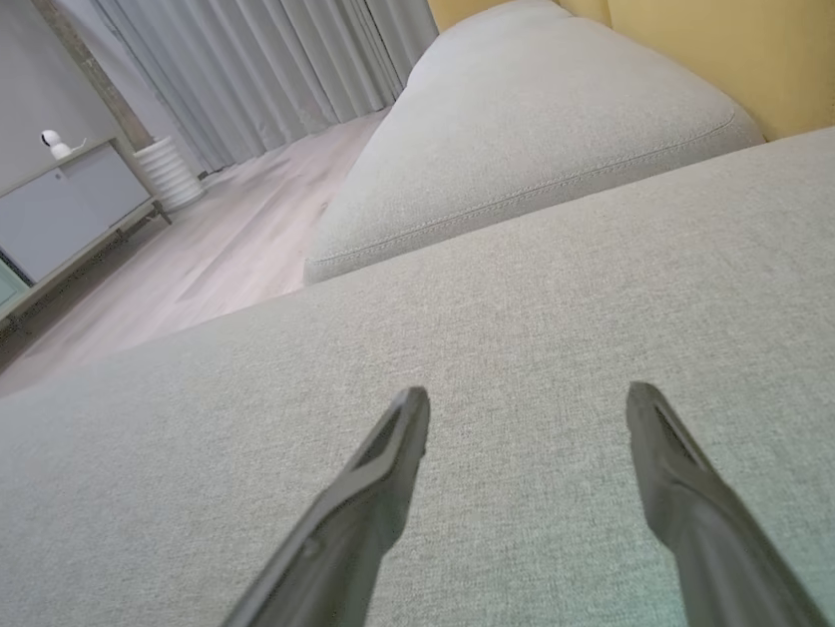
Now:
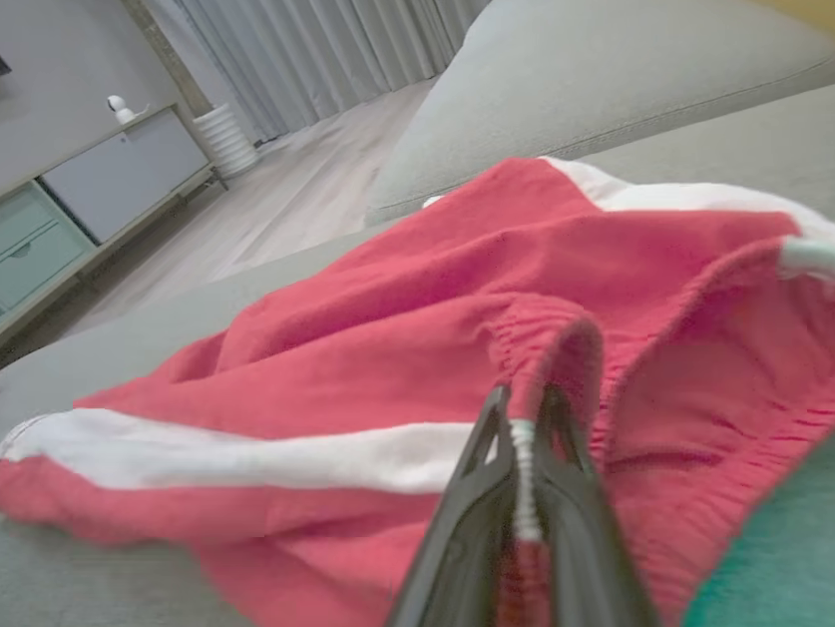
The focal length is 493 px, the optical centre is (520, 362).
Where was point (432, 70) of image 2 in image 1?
[381, 103]
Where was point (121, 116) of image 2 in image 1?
[56, 151]
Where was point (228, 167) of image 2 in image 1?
[171, 200]
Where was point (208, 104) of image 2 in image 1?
[150, 137]
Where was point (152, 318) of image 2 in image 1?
[84, 386]
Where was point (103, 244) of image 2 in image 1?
[37, 284]
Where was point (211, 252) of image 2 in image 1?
[153, 289]
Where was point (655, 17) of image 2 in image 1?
[579, 75]
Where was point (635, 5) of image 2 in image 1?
[563, 60]
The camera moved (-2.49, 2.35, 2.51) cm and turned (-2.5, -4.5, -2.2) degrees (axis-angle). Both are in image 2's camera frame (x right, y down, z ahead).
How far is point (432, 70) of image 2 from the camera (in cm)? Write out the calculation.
Match in image 1: (381, 103)
Lens distortion: small
With the camera's turn undone = (381, 103) rotated by (2.5, 4.5, 2.2) degrees = (430, 75)
Parallax in y = 75 - 70 = 5 px, too small to triangulate
Depth: about 327.4 cm
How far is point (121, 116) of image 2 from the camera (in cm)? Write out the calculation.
Match in image 1: (56, 151)
Lens distortion: too large to triangulate
Depth: about 234.5 cm
